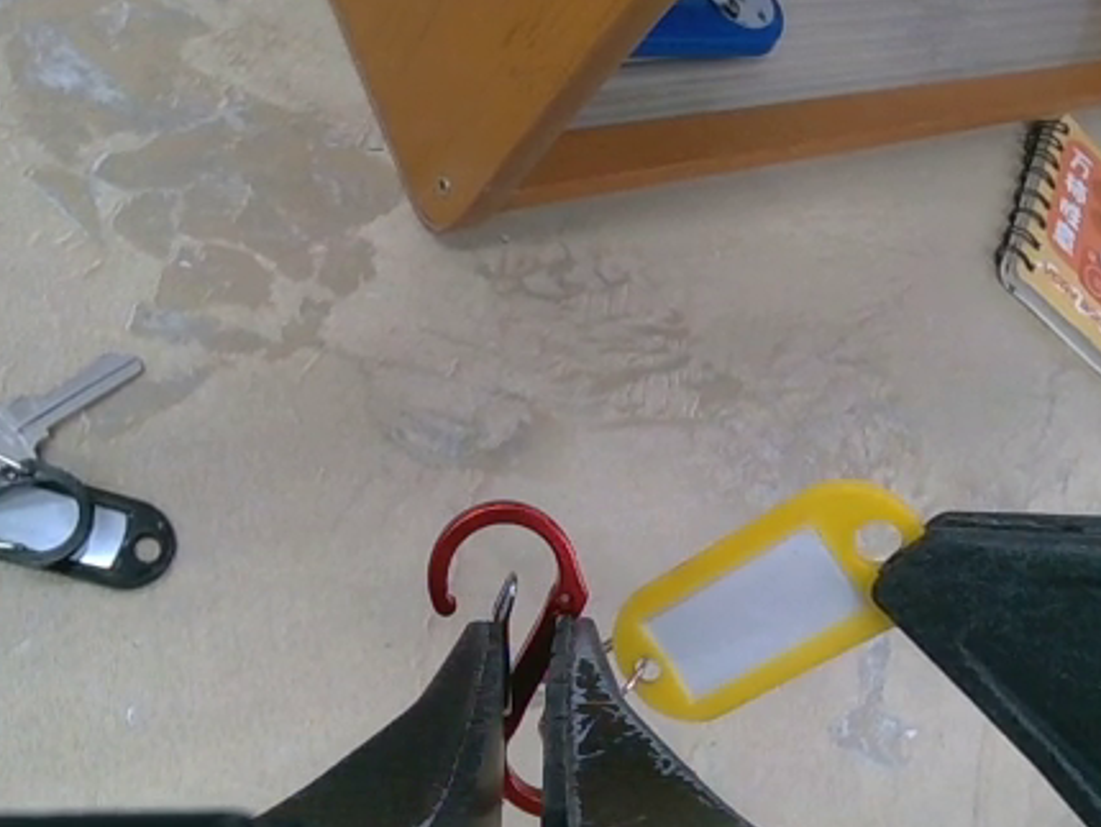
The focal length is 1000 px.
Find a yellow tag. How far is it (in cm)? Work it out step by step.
Location: (771, 597)
Edge pixels: (734, 534), (810, 668)
Apparent size = sqrt((810 - 734)**2 + (668 - 534)**2) = 154 px
Actual size ~ 2.1 cm
Depth = focal length * actual size / apparent size = 1000 * 2.1 / 154 = 13.6 cm
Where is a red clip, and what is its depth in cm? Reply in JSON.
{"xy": [567, 597], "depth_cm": 14.8}
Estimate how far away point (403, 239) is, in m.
0.292
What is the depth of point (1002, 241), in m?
0.429
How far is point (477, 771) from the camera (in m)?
0.090
